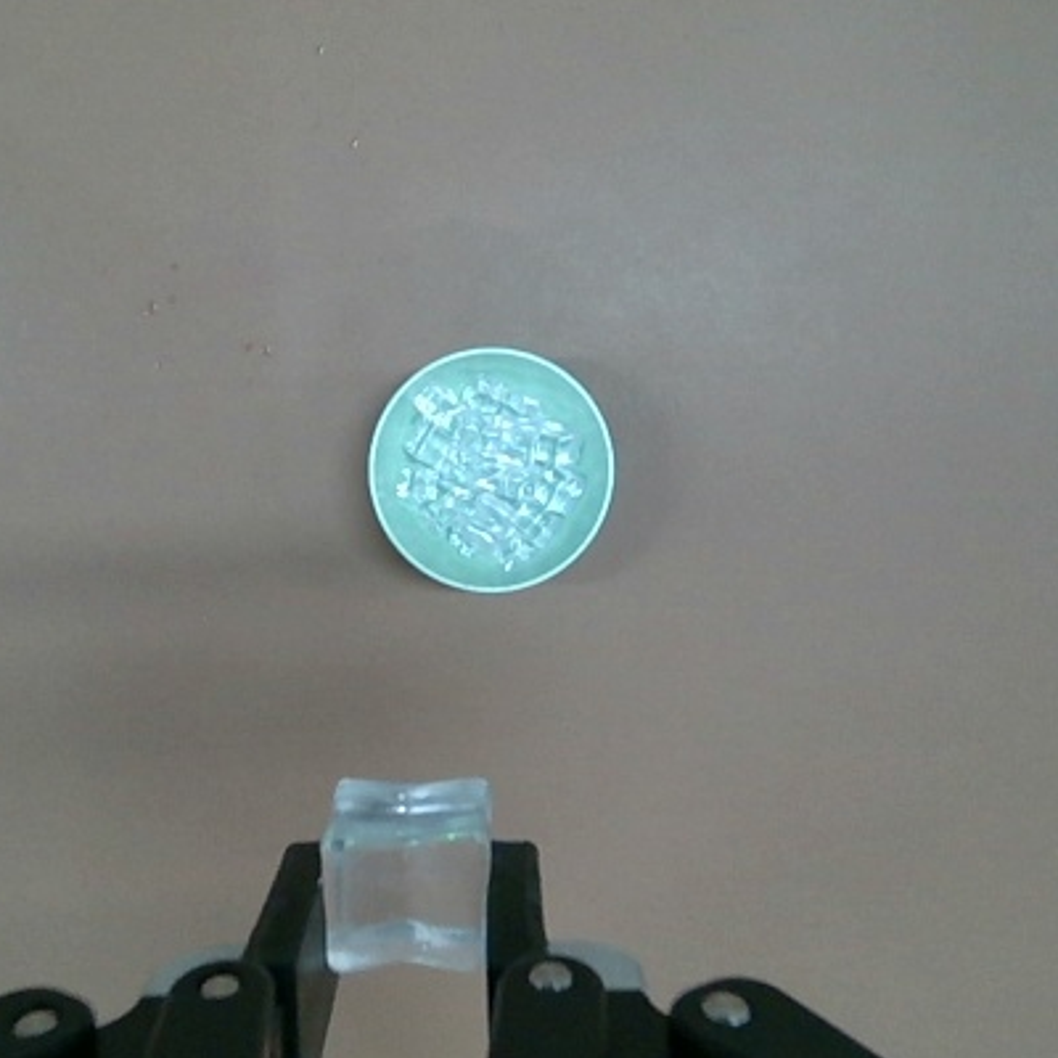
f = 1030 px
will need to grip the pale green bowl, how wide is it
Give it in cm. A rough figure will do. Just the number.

14

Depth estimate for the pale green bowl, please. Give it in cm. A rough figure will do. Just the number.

57

